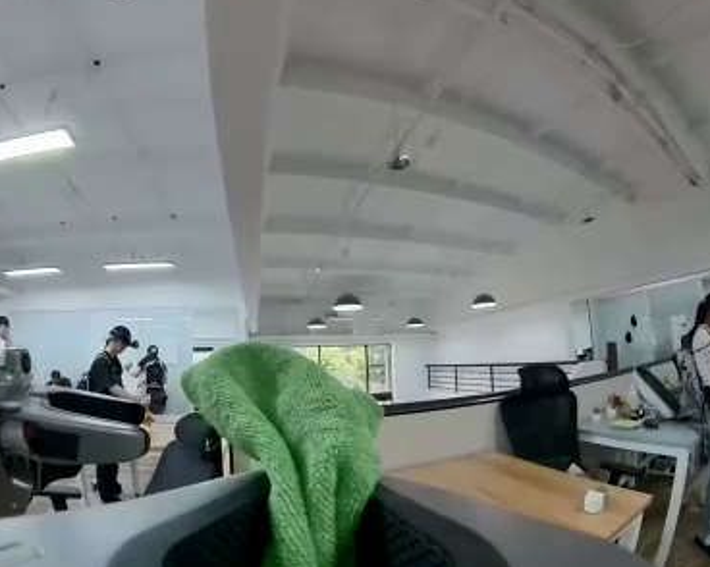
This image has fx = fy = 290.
Q1. What's the z-distance of the spot at 319,245 from the camera in cm?
A1. Estimated at 571 centimetres.

Q2. Checking: how far is the spot at 496,442 from my camera right now in cm?
A2. 129 centimetres, roughly.

Q3. i need the depth for the spot at 280,186
Measure in cm.
A3. Depth: 404 centimetres.

Q4. The spot at 496,442 and the spot at 188,238: distance in cm?
A4. Looks like 547 centimetres.

